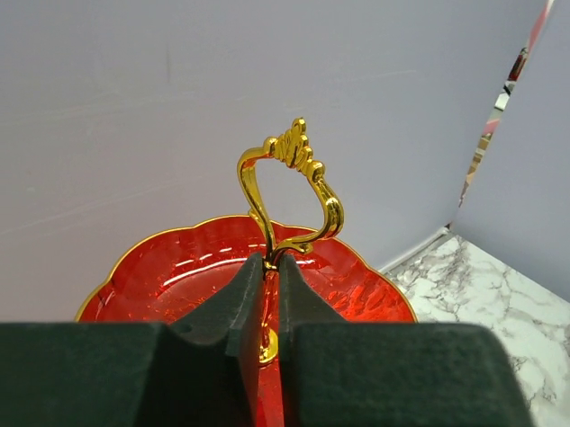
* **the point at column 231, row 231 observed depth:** 21.8 centimeters.
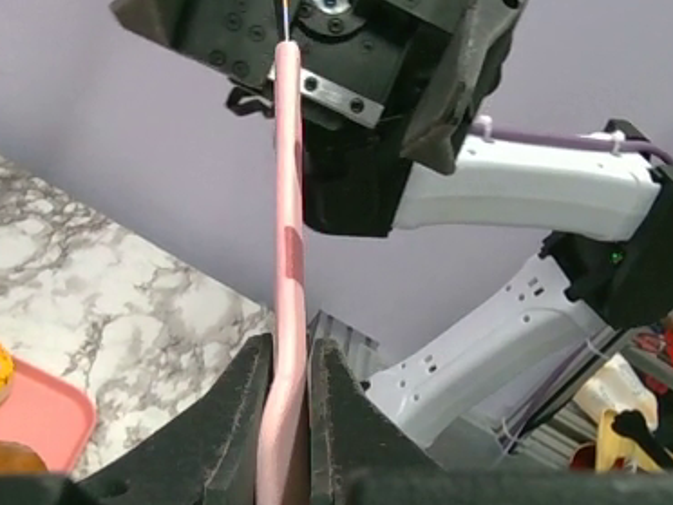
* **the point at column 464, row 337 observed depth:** 57.9 centimeters.
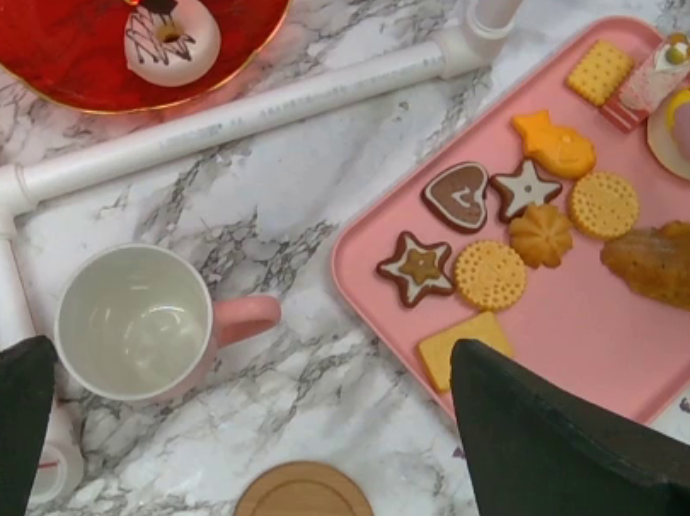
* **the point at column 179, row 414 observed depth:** 42.3 centimeters.
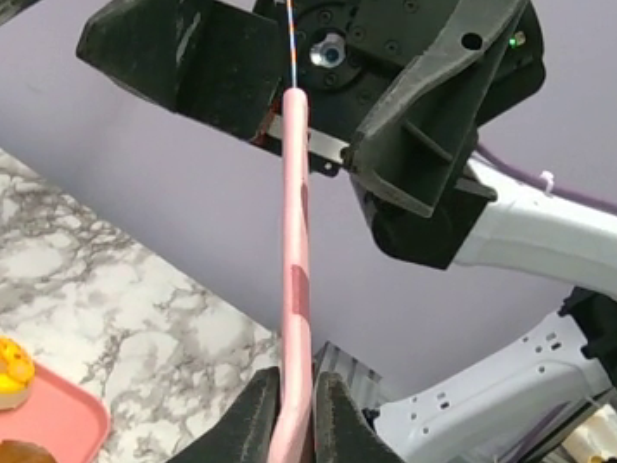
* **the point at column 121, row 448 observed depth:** 61.3 centimeters.
